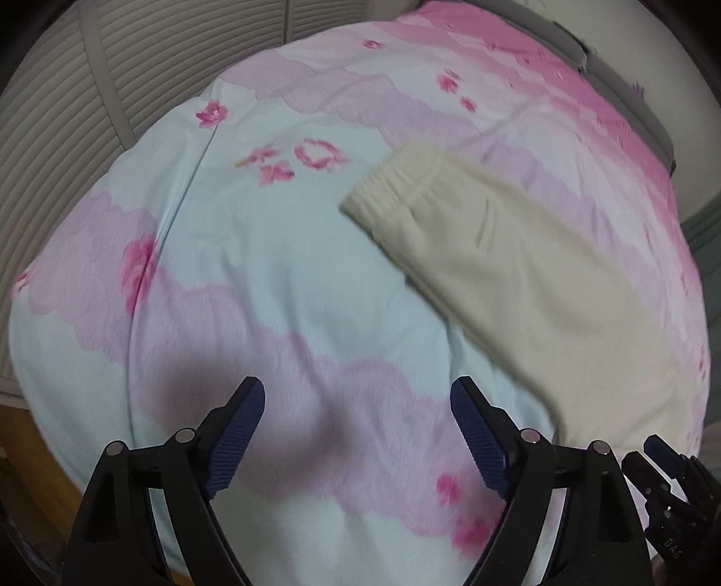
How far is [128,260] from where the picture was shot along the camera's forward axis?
174 mm

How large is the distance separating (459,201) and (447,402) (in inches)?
7.12

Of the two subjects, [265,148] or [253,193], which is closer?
[253,193]

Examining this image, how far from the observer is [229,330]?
0.201 m

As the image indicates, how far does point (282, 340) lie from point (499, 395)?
198 millimetres

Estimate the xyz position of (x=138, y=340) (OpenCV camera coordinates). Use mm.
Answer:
(-177, 28, 173)

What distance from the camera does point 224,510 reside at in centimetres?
15.3

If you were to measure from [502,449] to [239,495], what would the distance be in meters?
0.192

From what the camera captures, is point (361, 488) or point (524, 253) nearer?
point (361, 488)

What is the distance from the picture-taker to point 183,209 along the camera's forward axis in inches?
8.76

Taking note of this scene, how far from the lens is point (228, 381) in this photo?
0.190m

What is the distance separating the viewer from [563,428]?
204 mm

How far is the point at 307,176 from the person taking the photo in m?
0.246

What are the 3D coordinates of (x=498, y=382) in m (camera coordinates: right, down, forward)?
(0.131, 0.071, 0.227)

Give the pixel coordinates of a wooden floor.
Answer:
(27, 450)

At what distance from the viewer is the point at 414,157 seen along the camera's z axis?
9.74 inches

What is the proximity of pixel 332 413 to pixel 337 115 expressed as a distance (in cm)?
34.2
